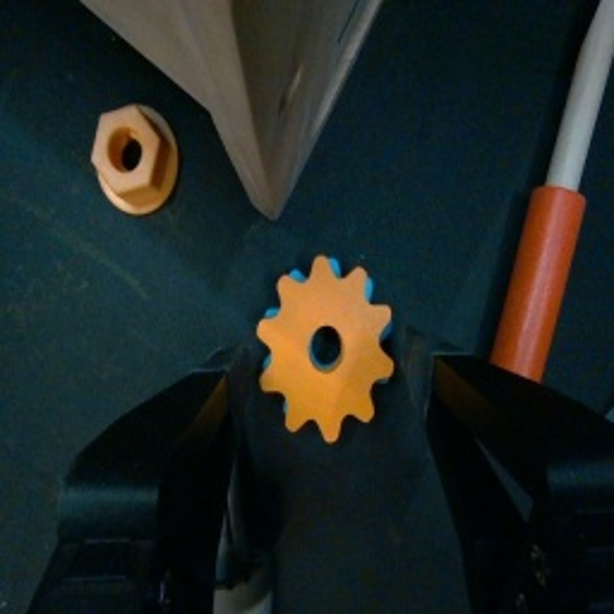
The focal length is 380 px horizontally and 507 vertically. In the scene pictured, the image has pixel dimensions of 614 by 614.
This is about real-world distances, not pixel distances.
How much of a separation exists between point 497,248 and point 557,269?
0.023 metres

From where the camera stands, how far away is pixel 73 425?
15.8 cm

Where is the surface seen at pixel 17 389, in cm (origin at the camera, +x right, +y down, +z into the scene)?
(-12.3, 2.6, 15.8)

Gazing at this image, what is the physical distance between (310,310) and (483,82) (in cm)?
10.4

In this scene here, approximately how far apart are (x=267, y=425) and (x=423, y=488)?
7.0 centimetres

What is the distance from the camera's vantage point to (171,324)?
0.521 ft

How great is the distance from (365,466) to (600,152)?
14.4cm

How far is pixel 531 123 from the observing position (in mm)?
159

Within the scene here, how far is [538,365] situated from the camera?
147 millimetres

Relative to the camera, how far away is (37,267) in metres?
0.158

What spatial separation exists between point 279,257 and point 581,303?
0.132 metres

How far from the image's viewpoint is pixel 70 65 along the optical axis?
0.515 feet

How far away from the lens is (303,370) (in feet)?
0.468

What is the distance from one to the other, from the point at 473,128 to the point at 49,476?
0.695 feet

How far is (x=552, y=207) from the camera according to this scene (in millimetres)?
146

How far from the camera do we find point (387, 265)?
0.522 feet

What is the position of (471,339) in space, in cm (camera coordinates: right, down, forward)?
(7.0, 1.0, 16.1)

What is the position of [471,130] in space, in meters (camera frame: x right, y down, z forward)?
(0.070, -0.056, 0.159)
